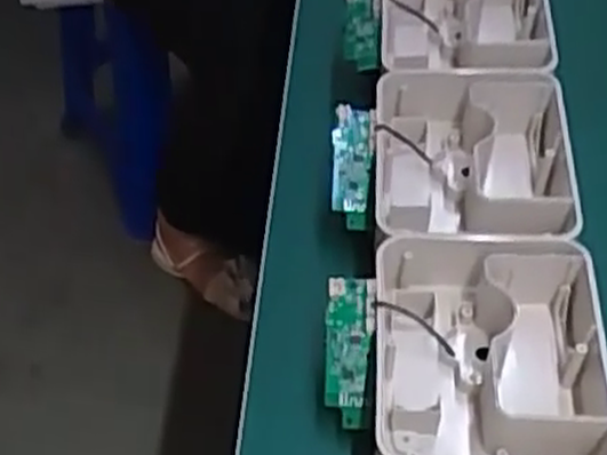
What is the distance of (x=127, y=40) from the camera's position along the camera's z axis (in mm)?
1511

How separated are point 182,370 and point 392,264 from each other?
1.083m

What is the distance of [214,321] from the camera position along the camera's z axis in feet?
4.646

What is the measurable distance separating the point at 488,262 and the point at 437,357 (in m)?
0.051

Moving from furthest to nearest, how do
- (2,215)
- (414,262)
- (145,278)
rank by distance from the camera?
1. (2,215)
2. (145,278)
3. (414,262)

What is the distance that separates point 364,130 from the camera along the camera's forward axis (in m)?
0.513

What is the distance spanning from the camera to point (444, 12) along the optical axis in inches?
24.71

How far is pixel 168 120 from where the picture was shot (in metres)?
1.565

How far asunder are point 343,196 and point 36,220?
50.13 inches

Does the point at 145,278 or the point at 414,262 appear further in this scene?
the point at 145,278

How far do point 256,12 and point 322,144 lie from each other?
933 mm

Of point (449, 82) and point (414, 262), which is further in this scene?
point (449, 82)

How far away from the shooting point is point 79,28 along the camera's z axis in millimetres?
1551

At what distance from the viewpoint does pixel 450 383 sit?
438 mm

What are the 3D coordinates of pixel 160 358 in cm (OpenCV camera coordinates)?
(-24.2, 22.1, 150.1)

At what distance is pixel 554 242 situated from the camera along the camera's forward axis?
44.6 cm

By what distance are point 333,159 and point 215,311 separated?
0.916m

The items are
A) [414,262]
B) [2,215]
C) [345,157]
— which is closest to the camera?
[414,262]

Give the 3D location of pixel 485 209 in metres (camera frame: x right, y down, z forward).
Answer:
(0.092, -0.008, 0.480)

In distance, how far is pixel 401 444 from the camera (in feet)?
1.369

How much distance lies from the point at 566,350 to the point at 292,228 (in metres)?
0.152

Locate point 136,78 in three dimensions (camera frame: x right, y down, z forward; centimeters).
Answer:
(-28.4, -25.1, 154.3)
